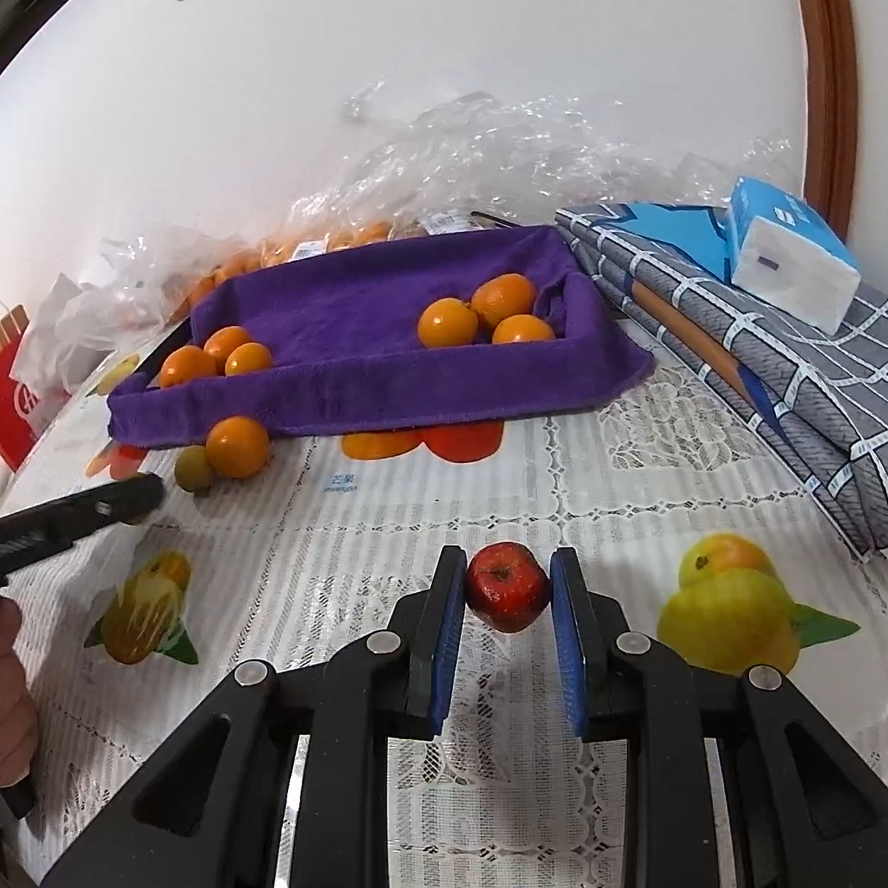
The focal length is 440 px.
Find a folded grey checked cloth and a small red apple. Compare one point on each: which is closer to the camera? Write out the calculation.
Folded grey checked cloth: pixel (855, 406), depth ≈ 15.3 cm
Small red apple: pixel (508, 596), depth ≈ 10.0 cm
Compare the depths: 10.0 < 15.3
Closer to the camera: small red apple
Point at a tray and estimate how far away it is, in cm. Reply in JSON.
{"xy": [387, 392], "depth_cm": 20.2}
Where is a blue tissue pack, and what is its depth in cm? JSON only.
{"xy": [791, 264], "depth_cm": 21.9}
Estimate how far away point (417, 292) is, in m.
0.326
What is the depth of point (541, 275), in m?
0.296
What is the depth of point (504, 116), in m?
0.387
